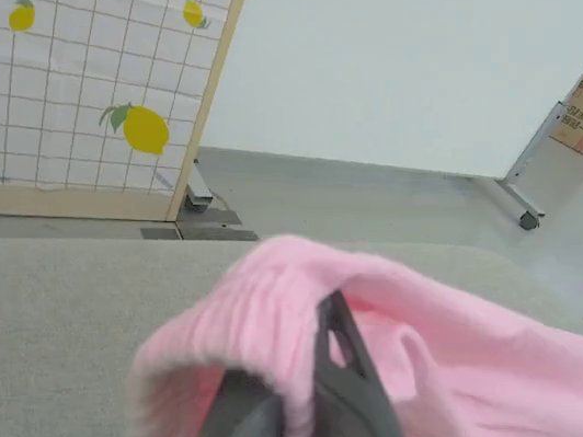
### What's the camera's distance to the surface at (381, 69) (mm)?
about 1251 millimeters

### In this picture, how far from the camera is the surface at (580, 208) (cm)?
about 202.5 centimeters

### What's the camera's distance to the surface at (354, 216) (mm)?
about 1352 millimeters

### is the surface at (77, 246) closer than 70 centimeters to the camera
yes

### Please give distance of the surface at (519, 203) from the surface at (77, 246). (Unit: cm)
about 158.6 centimeters

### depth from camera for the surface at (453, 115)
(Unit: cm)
about 145.5 centimeters

